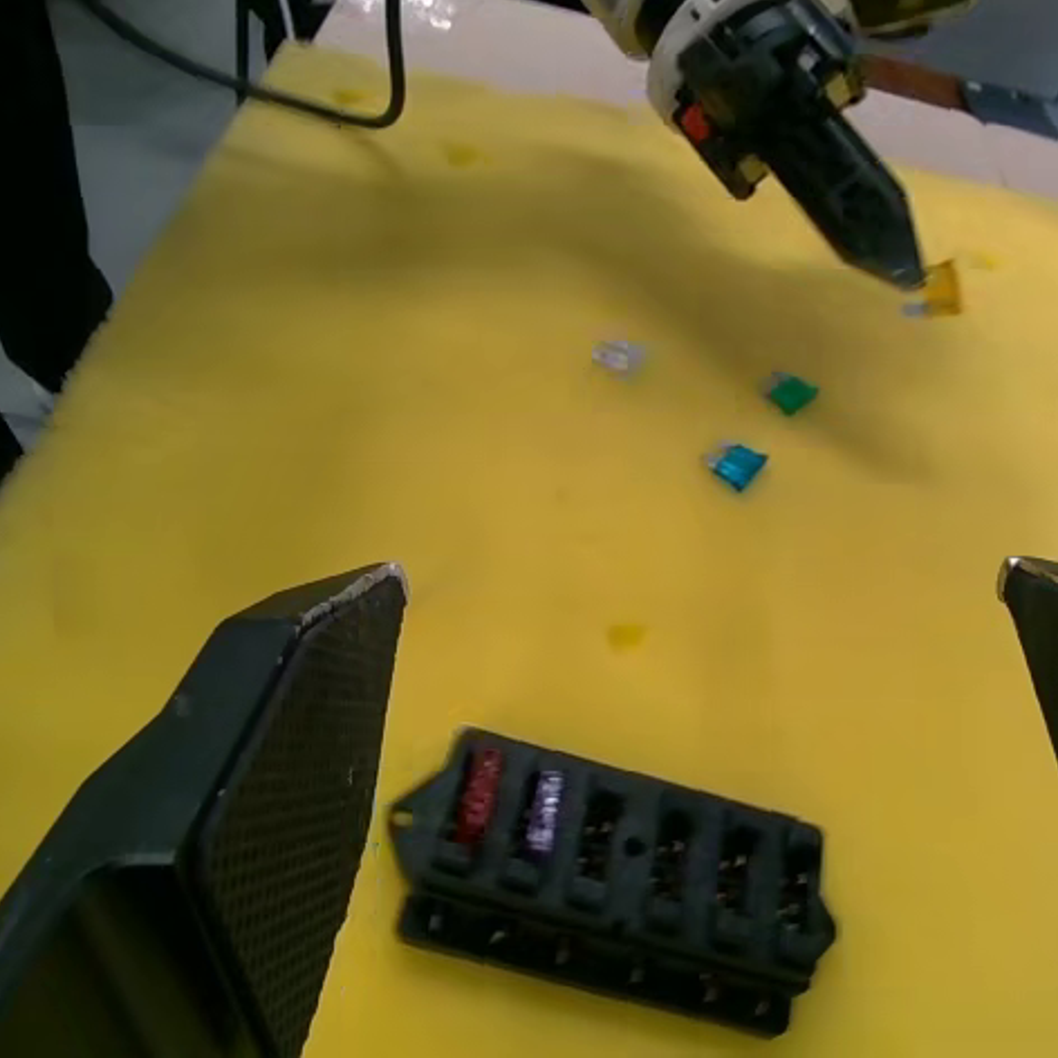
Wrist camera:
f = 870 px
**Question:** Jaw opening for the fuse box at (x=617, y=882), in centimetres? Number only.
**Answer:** 4.5

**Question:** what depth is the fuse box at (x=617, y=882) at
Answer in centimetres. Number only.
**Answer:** 18.6

